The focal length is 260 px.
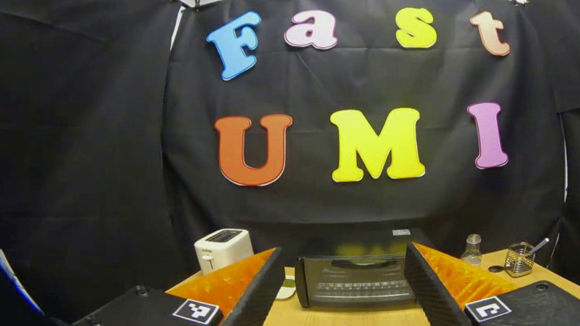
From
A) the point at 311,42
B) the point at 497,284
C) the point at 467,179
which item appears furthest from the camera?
the point at 311,42

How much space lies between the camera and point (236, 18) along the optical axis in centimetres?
98.8

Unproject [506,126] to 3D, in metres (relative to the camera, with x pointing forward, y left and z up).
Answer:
(0.696, -0.806, 0.139)

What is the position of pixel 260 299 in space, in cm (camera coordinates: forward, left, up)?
(10.7, 1.8, -7.4)

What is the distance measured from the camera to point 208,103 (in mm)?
988

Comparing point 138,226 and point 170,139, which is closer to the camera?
point 138,226

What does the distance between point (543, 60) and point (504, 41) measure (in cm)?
22.0

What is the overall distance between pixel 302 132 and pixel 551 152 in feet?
3.306

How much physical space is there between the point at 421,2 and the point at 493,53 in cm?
42.9

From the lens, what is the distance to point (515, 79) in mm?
665

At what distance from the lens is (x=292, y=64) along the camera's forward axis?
93.2 centimetres

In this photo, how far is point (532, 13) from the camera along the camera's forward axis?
58.8 cm

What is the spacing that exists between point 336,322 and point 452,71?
1.030m

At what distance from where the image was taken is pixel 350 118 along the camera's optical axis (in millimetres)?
887

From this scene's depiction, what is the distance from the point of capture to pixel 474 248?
0.476 metres

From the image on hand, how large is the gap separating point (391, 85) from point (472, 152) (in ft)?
1.375

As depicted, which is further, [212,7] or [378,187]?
[212,7]

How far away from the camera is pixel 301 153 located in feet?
2.973

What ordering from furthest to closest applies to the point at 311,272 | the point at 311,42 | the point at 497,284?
1. the point at 311,42
2. the point at 311,272
3. the point at 497,284

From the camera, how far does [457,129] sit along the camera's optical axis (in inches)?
30.52

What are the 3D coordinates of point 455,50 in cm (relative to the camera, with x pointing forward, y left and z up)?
(78.0, -65.6, 51.8)

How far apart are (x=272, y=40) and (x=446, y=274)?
1083 millimetres

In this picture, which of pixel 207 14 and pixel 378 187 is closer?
pixel 378 187
